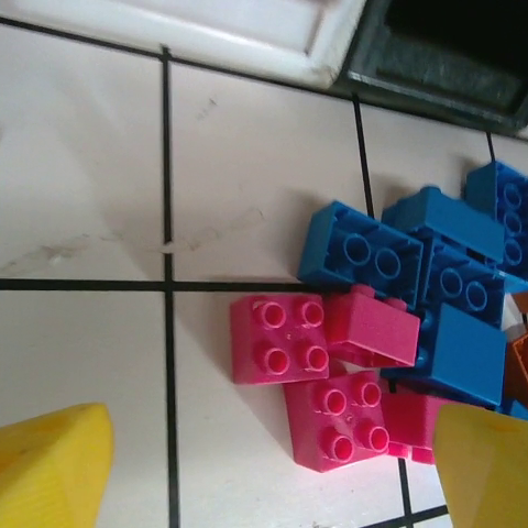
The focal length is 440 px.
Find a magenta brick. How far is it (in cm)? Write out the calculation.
Location: (337, 424)
Edges: (290, 430), (382, 414)
Size in pixels = √((382 − 290)² + (430 − 414)²) = 93 px
True size ≈ 3.6 cm
Depth = focal length × true size / size in pixels = 440 × 3.6 / 93 = 17.0 cm
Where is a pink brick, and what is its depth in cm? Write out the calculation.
Location: (278, 341)
Edges: (232, 341), (323, 336)
Size in pixels = √((323 − 232)² + (341 − 336)²) = 91 px
True size ≈ 3.4 cm
Depth = focal length × true size / size in pixels = 440 × 3.4 / 91 = 16.4 cm
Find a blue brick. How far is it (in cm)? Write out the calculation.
Location: (427, 213)
Edges: (396, 202), (502, 238)
Size in pixels = √((502 − 396)² + (238 − 202)²) = 112 px
True size ≈ 5.2 cm
Depth = focal length × true size / size in pixels = 440 × 5.2 / 112 = 20.4 cm
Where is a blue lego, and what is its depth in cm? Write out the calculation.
Location: (351, 248)
Edges: (306, 238), (420, 265)
Size in pixels = √((420 − 306)² + (265 − 238)²) = 117 px
True size ≈ 5.1 cm
Depth = focal length × true size / size in pixels = 440 × 5.1 / 117 = 19.2 cm
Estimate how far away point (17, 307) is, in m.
0.142
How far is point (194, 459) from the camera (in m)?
0.154
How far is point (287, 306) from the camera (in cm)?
16.1
